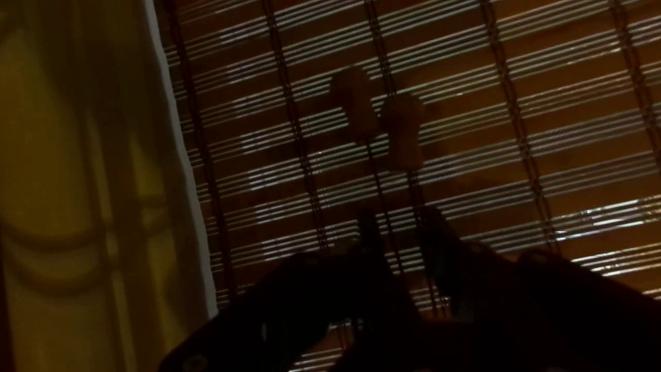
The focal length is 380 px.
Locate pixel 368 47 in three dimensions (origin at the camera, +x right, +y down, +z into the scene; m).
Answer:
(0.019, -0.073, 0.197)

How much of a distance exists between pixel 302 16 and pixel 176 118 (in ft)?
0.298

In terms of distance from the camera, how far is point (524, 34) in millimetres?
182

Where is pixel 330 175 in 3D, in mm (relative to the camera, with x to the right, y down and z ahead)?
(-1, -6, 201)

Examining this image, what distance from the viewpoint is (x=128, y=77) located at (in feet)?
0.636

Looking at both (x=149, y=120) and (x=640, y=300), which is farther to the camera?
(x=149, y=120)

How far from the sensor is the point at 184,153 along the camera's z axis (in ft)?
0.710

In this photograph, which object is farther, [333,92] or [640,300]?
[333,92]

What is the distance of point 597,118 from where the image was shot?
17.6 cm

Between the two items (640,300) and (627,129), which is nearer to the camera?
(640,300)

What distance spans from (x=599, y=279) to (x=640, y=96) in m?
0.112

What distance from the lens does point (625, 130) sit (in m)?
0.174

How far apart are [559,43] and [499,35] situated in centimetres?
2.7

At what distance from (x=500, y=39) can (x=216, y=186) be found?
6.55 inches

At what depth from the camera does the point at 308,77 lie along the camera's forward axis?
20.3cm

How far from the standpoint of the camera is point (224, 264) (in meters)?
0.212

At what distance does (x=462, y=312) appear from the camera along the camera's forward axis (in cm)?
12.0

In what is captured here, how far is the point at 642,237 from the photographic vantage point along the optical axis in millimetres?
172

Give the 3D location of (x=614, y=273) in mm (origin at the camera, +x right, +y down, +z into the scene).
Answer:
(129, 40, 174)

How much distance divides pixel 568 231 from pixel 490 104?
70 millimetres

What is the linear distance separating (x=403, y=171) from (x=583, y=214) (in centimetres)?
8.5
